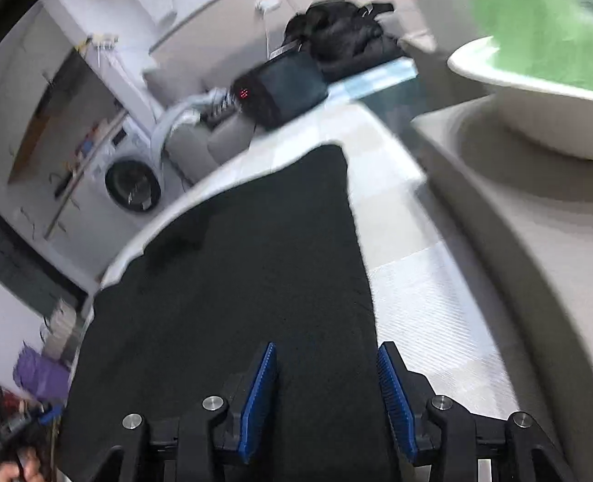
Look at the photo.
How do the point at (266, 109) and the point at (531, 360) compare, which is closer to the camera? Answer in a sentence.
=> The point at (531, 360) is nearer.
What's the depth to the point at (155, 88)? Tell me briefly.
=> Depth: 1.692 m.
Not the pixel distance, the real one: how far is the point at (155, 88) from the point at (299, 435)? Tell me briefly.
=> 2.298 m
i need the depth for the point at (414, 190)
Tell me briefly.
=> Approximately 0.196 m.
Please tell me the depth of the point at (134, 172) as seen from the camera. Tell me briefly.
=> About 1.809 m from the camera.
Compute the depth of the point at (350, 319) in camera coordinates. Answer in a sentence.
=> The point at (350, 319) sits about 0.139 m away.
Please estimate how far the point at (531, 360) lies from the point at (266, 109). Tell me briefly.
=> Somewhere around 0.804 m.
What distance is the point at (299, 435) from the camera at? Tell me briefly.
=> 0.098 m from the camera.
